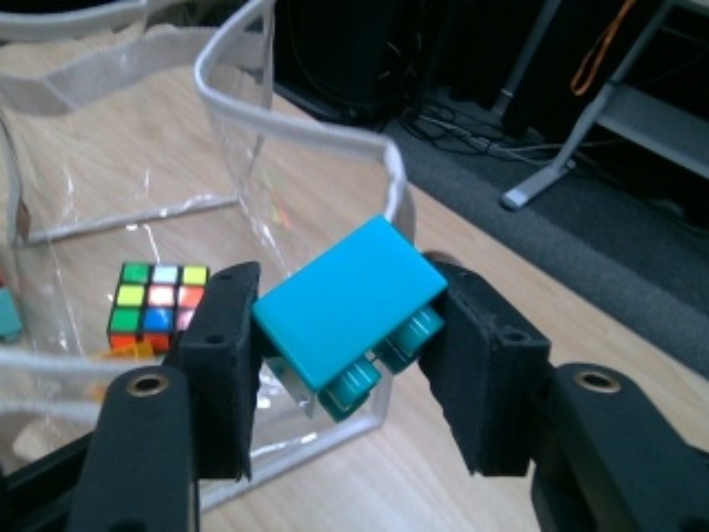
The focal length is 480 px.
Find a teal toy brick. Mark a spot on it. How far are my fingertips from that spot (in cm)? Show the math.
Where the fingertips would meet: pixel (338, 294), depth ≈ 11.2 cm
Teal toy brick: pixel (348, 311), depth ≈ 8.7 cm
Forward = object depth − fingertip depth = 8.7 − 11.2 = -2.5 cm
Right of the fingertips ≈ 0.0 cm
Down from the fingertips ≈ 0.2 cm
Distance = √(forward² + right² + down²) = √((-2.5)² + 0.0² + 0.2²) = 2.5 cm
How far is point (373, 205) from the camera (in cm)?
49.5
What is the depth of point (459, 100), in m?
2.184
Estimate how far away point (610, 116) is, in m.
1.655
